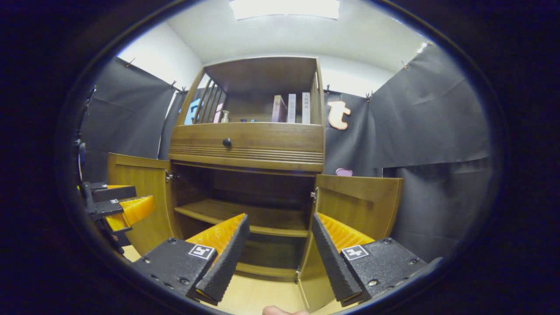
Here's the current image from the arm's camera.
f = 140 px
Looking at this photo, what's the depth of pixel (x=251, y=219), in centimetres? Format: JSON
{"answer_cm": 46}

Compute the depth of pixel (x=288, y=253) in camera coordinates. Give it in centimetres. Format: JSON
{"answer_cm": 56}

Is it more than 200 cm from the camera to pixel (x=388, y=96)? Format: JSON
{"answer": false}

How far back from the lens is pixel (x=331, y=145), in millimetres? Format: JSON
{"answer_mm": 995}

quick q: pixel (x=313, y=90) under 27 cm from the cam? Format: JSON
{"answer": false}

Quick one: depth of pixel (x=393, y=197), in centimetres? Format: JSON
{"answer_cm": 10}

